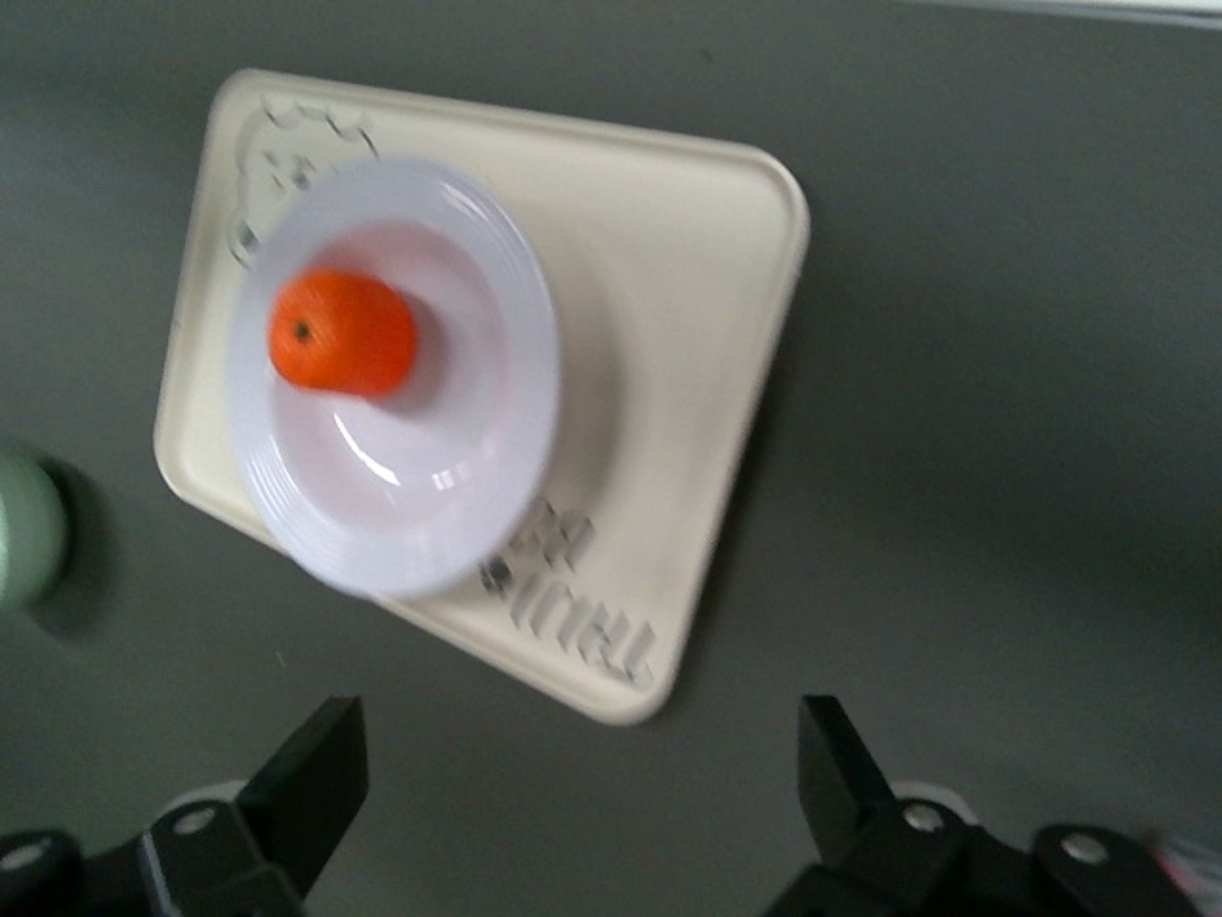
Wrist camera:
(1) If you rescaled a life-size picture of the orange located at (340, 329) to the real size of the plate located at (388, 495), would it get bigger?
A: yes
B: no
Solution: A: yes
(2) Suppose a fan blew on the green bowl located at (31, 507) from the side that faces away from the centre of the picture. Which way would it get pushed, left or right?
A: right
B: left
Solution: A: right
(3) In a smallest-to-largest lineup, would putting the plate located at (388, 495) after the orange located at (340, 329) be a mistake?
A: yes
B: no
Solution: B: no
